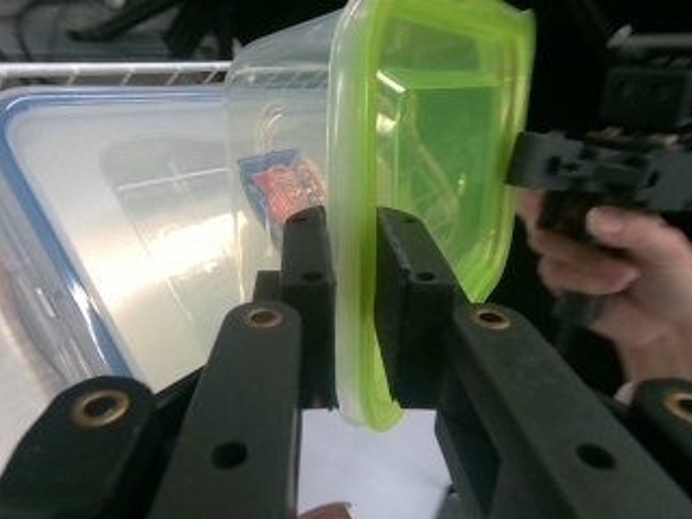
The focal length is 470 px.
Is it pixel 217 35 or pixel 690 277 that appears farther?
pixel 217 35

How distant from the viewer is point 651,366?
0.943 feet

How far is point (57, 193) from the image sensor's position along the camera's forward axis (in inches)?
3.93

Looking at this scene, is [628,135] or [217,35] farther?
[217,35]

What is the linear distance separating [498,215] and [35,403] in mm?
197

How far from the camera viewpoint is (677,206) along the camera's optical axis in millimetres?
242

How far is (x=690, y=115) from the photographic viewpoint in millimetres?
255

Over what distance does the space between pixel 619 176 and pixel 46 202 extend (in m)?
0.226

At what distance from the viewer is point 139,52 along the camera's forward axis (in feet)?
4.597

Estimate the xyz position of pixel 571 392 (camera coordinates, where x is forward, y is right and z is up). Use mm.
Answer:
(63, 29, -17)

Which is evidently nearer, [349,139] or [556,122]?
[349,139]

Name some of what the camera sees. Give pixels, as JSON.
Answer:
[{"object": "blue-trimmed lid", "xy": [57, 217]}]

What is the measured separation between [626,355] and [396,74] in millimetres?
228

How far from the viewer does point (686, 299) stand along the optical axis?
0.848 ft

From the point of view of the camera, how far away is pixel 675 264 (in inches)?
9.78

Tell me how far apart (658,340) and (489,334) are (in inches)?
10.12

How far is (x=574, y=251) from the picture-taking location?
10.24 inches

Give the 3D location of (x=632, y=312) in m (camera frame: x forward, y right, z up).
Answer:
(0.274, 0.161, -0.030)
